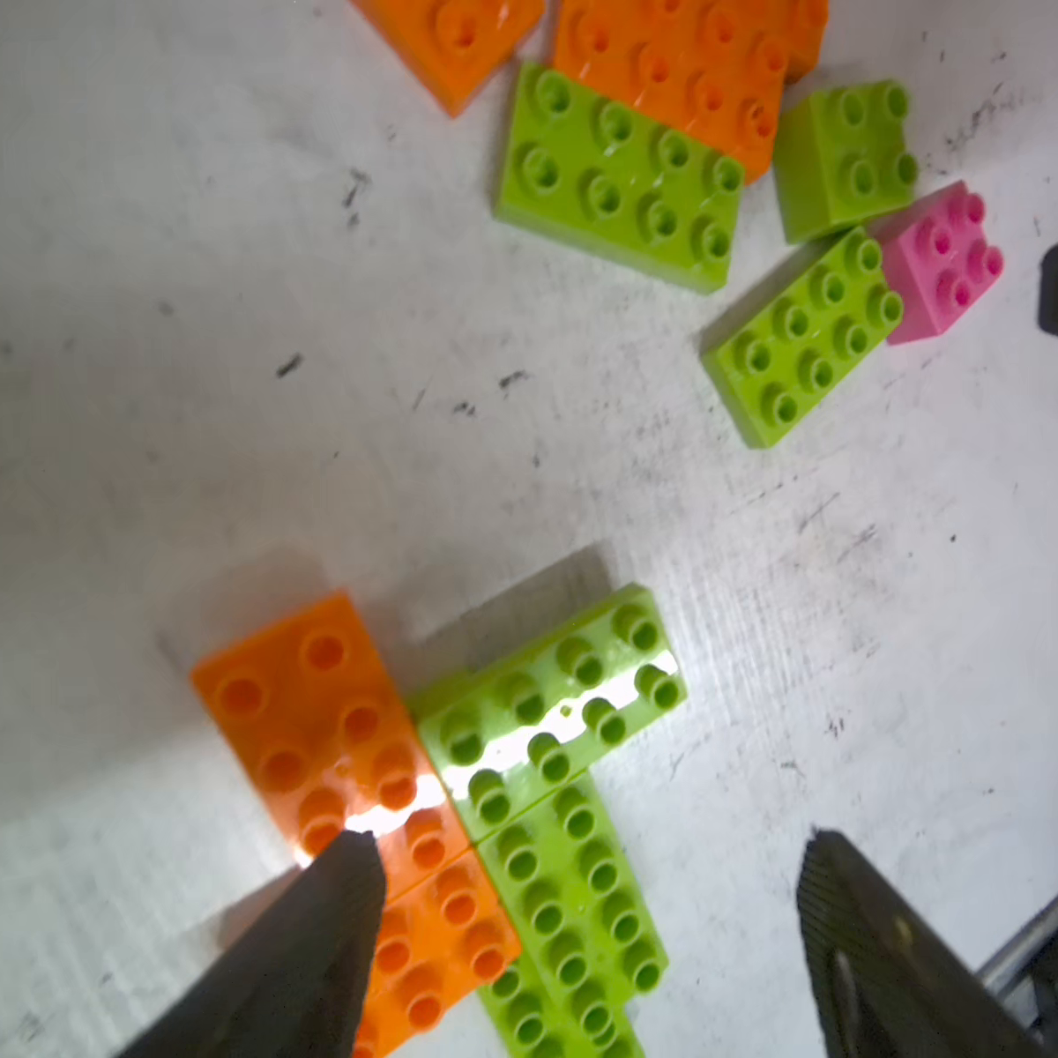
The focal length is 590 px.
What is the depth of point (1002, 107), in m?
0.203
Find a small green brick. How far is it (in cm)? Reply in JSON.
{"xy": [556, 865], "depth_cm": 14.7}
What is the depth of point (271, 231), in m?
0.126
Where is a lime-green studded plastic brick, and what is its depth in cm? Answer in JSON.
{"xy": [609, 182], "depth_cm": 13.9}
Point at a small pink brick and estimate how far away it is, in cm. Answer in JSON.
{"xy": [944, 262], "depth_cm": 17.4}
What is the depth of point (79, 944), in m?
0.126
